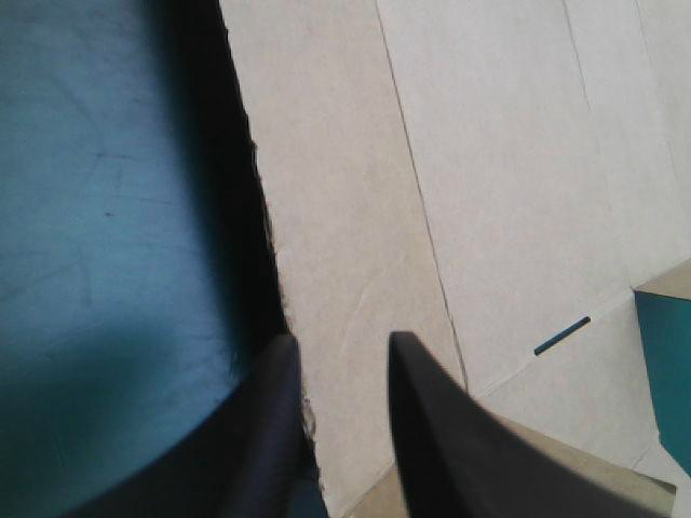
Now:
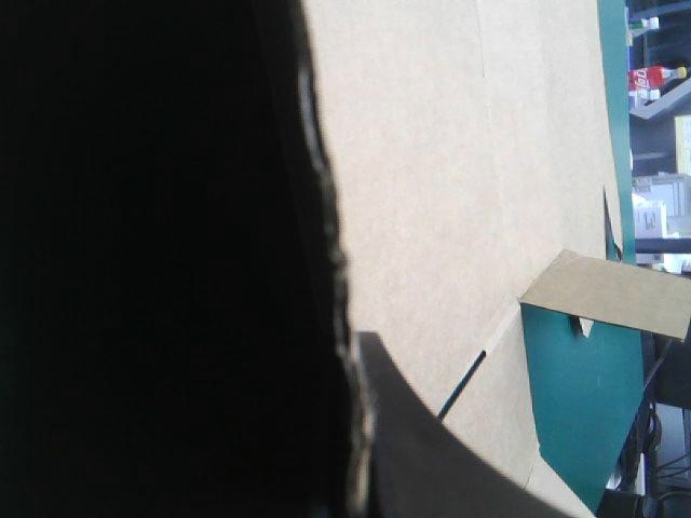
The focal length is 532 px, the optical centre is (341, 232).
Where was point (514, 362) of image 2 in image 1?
[626, 341]
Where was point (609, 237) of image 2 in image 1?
out of view
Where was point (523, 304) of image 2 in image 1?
[638, 293]
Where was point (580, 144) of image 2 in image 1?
out of view
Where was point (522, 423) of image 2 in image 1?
[636, 400]
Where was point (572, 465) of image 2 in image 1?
out of view
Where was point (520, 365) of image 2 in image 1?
[634, 347]
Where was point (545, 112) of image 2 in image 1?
[667, 135]
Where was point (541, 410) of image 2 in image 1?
[663, 401]
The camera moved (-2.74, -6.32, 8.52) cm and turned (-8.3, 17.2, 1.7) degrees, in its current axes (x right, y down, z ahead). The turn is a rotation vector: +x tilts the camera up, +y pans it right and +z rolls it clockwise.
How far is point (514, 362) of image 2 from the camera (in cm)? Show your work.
Same point in image 1: (626, 341)
Lens distortion: small
Without the rotation = (626, 341) rotated by (8.3, -17.2, -1.7) degrees = (443, 250)
Parallax in y = 250 − 362 = -112 px
Pixels from centre = 250 − 232 = 18 px
Depth = (focal length × move down − pixels from centre × move ahead) ÷ parallax = (532 × (-6.32) − 18 × 8.52) ÷ (-112) = (-3362.24 − 153.36) ÷ (-112) = -3515.6 ÷ (-112) = 31.4 cm
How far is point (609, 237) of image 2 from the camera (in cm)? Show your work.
Same point in image 1: out of view, so can't triangulate
Depth by eye ≈ 57.0 cm
